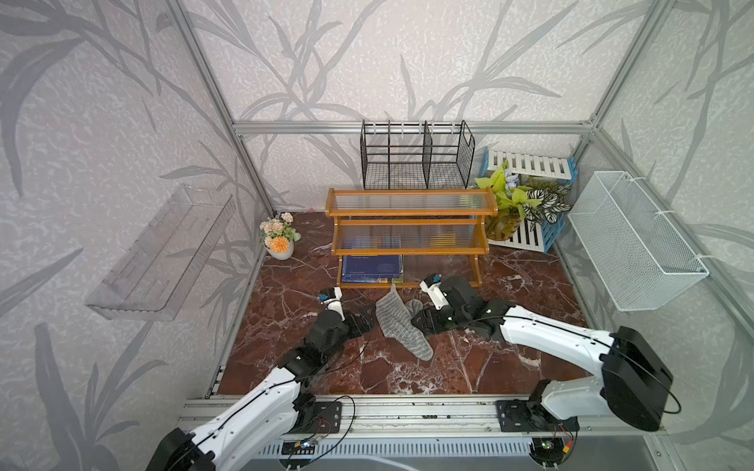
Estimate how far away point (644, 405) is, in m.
0.411
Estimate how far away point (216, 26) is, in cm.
75.5
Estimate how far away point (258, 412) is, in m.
0.501
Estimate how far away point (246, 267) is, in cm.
109.3
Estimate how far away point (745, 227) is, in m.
0.565
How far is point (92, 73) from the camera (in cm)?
54.2
